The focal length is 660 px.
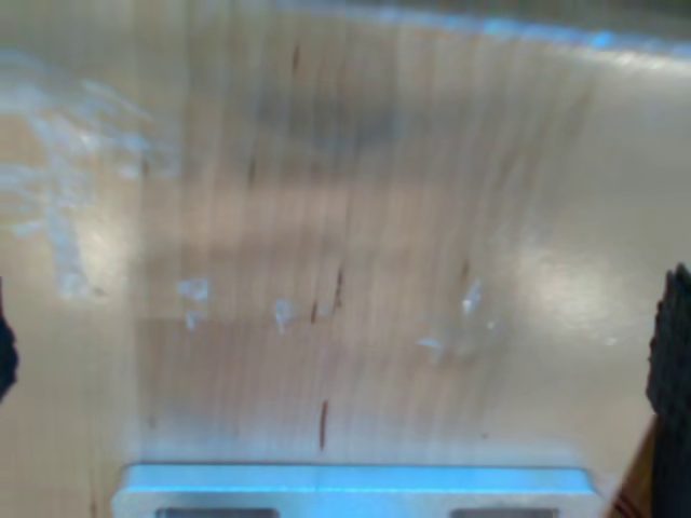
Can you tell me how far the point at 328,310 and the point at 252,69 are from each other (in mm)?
55

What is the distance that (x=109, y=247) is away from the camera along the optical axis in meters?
0.133

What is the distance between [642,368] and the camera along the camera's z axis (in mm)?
163

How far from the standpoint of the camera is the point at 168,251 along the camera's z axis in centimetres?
13.5

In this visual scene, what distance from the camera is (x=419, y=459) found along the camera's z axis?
0.173 meters

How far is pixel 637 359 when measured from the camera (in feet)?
0.529

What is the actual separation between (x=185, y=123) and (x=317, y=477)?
0.317ft

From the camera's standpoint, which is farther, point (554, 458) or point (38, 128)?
point (554, 458)

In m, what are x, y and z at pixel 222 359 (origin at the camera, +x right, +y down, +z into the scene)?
(-0.030, 0.024, 0.151)

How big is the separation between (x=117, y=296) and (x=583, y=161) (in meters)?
0.100

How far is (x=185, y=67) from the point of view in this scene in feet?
0.382

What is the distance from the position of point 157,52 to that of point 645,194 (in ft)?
0.326

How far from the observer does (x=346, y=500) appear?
169 millimetres

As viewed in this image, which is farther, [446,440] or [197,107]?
[446,440]

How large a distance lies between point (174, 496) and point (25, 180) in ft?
0.279

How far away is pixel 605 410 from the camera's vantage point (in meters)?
0.169

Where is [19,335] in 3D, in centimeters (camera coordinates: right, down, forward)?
(-7.1, 1.7, 14.2)

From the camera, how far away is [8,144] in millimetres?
121

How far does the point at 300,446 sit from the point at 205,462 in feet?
0.080

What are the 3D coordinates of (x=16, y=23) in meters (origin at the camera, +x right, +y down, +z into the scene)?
(-0.056, -0.039, 0.110)

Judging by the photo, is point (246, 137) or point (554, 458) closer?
point (246, 137)
